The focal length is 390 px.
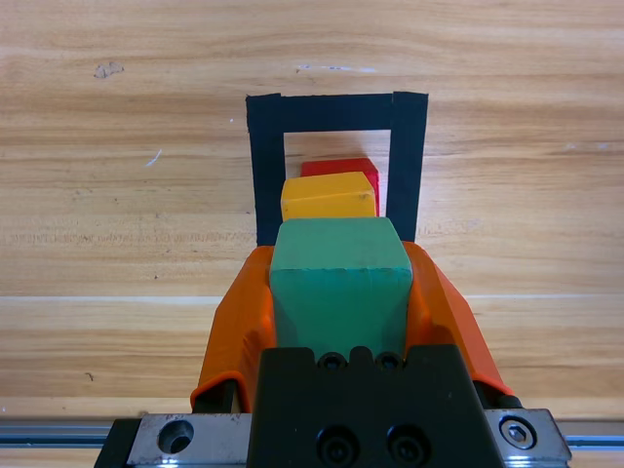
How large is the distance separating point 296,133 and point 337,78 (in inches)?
1.48

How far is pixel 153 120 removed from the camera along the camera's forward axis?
22.3 cm

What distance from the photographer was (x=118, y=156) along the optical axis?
231 millimetres

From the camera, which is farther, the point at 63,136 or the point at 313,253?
the point at 63,136

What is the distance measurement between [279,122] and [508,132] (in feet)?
0.437

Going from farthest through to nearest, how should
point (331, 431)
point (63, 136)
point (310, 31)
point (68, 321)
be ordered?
1. point (68, 321)
2. point (63, 136)
3. point (310, 31)
4. point (331, 431)

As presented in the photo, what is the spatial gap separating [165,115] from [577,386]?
1.145ft

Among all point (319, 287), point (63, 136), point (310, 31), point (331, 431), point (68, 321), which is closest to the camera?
point (331, 431)

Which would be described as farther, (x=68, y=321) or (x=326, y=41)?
(x=68, y=321)

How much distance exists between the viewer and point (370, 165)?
216 millimetres

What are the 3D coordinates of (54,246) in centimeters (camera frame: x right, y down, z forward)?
(-17.2, 0.6, 25.4)

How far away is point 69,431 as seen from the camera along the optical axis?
0.998 ft

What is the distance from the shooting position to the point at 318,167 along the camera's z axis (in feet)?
0.735

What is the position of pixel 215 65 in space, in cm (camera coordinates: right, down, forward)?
(-5.3, -9.5, 21.1)

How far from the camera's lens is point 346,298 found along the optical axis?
114mm

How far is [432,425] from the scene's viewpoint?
0.065 metres

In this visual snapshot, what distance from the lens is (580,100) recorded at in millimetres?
214

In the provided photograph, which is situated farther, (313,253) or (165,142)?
(165,142)

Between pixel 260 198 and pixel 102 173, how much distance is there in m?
0.098

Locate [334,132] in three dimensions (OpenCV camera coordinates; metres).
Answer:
(0.014, -0.061, 0.223)

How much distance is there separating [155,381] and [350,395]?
0.271m

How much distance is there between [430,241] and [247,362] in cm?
18.2

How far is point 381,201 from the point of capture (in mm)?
238
